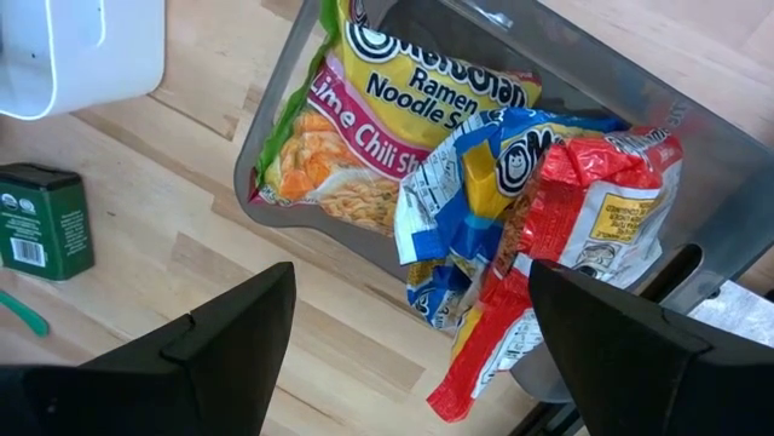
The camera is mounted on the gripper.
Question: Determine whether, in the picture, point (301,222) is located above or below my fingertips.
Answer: Above.

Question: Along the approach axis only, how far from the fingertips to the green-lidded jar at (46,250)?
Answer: 17 cm.

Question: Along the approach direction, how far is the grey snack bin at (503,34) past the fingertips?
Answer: 13 cm.

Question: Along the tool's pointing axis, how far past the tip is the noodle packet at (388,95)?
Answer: 7 cm.

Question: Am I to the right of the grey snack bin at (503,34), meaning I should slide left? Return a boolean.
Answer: False

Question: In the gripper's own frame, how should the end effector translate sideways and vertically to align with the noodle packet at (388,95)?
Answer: Left 1 cm / up 5 cm.

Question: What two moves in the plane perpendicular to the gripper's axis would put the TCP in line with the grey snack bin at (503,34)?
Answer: Right 5 cm / up 7 cm.

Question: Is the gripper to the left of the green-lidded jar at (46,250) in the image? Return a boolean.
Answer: False

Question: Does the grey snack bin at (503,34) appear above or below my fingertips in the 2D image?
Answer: Above.

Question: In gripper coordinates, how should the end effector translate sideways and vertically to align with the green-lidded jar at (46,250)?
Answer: Left 27 cm / down 7 cm.

